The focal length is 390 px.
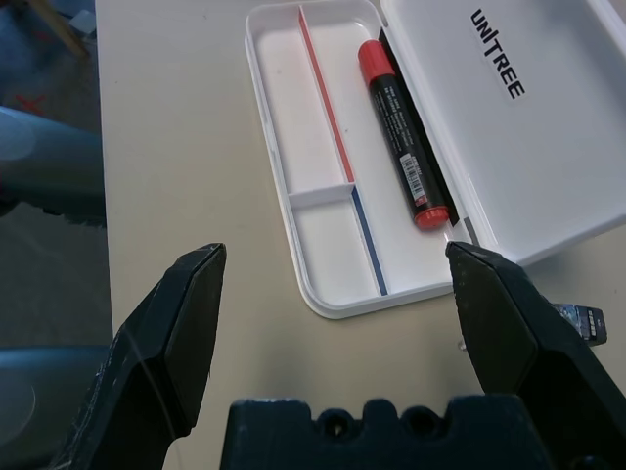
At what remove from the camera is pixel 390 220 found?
0.675 ft

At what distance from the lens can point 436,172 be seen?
0.666ft

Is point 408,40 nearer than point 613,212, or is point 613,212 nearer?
point 613,212

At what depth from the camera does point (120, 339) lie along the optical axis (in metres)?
0.077

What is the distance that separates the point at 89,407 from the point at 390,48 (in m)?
0.246

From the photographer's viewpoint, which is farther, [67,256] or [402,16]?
[67,256]

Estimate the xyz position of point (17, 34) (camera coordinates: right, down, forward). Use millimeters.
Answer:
(-970, -667, 1277)

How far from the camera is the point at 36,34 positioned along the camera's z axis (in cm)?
128.2

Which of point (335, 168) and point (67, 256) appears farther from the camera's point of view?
point (67, 256)

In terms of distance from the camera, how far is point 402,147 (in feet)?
0.691

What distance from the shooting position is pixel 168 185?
8.40 inches

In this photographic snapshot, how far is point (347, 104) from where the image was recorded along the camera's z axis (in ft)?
0.779

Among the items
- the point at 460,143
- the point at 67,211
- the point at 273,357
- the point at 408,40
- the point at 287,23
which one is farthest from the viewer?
the point at 67,211

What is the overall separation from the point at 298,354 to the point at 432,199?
4.02 inches

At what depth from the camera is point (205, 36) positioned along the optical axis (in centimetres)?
26.0

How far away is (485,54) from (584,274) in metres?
0.127

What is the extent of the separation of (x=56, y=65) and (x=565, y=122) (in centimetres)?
149.8

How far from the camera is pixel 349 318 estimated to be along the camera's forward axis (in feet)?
0.622

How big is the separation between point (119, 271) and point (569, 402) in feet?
0.615

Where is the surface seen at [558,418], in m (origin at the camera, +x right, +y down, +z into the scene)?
(0.050, 0.037, 0.076)

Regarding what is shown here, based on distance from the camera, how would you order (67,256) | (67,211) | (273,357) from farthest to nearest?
1. (67,256)
2. (67,211)
3. (273,357)

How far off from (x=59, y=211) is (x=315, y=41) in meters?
0.324

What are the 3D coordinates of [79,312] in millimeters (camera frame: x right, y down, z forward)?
(-542, 187, 909)
